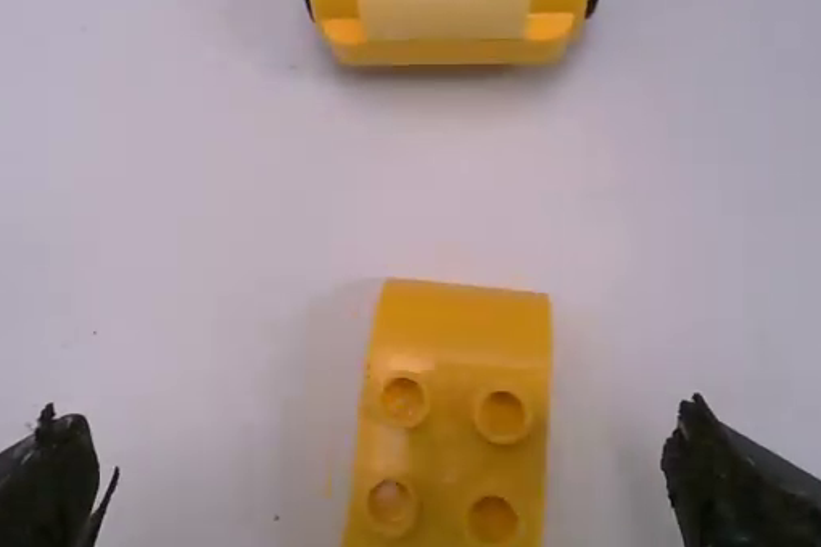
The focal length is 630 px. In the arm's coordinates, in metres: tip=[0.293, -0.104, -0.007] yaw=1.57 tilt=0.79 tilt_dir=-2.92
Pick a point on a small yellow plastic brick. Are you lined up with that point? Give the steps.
Small yellow plastic brick: at (446, 449)
Where the gripper would land, going straight down: (385, 447)
Offset right in the picture ≈ 0.010 m
Offset up in the picture ≈ -0.001 m
Picture right, in the arm's axes = (cos(yaw), sin(yaw)) = (cos(1.57), sin(1.57)) = (0.001, 1.000)
Picture up, in the arm's axes = (-sin(yaw), cos(yaw)) = (-1.000, 0.001)
Move = offset right × picture right + offset up × picture up = 0.010 × (0.001, 1.000) + (-0.001) × (-1.000, 0.001) = (0.001, 0.010) m
Goal = tip + move = (0.293, -0.104) + (0.001, 0.010) = (0.294, -0.094) m
Length of the move = √(0.001² + 0.010²) = 0.010 m
Lined up (within 0.02 m)? 0.010 < 0.02, so yes
